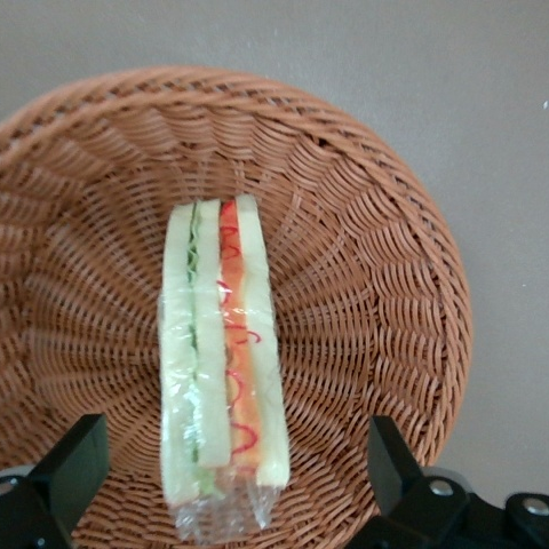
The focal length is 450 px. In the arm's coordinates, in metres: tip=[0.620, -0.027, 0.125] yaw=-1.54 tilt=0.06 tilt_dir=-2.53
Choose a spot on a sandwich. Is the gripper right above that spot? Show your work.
Sandwich: at (220, 366)
Where the gripper would land: (242, 409)
Error right in the picture: about -0.010 m
Error up in the picture: about 0.012 m
Picture right, in the arm's axes = (cos(yaw), sin(yaw)) = (cos(-1.54), sin(-1.54)) = (0.031, -1.000)
Picture up, in the arm's axes = (-sin(yaw), cos(yaw)) = (1.000, 0.031)
Move = error right * picture right + error up * picture up = -0.010 * (0.031, -1.000) + 0.012 * (1.000, 0.031) = (0.012, 0.010) m
New position = tip + move = (0.620, -0.027) + (0.012, 0.010) = (0.632, -0.017) m
Length of the move = sqrt(0.012^2 + 0.010^2) = 0.016 m
Lined up (within 0.02 m)? 0.016 < 0.02, so yes
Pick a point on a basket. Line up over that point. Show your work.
Basket: at (44, 229)
Where the gripper would land: (242, 409)
Error right in the picture: about -0.115 m
Error up in the picture: about 0.062 m
Picture right, in the arm's axes = (cos(yaw), sin(yaw)) = (cos(-1.54), sin(-1.54)) = (0.031, -1.000)
Picture up, in the arm's axes = (-sin(yaw), cos(yaw)) = (1.000, 0.031)
Move = error right * picture right + error up * picture up = -0.115 * (0.031, -1.000) + 0.062 * (1.000, 0.031) = (0.058, 0.117) m
New position = tip + move = (0.620, -0.027) + (0.058, 0.117) = (0.678, 0.090) m
Length of the move = sqrt(0.058^2 + 0.117^2) = 0.131 m
Lined up before moving (within 0.02 m)? 0.131 >= 0.02, so no
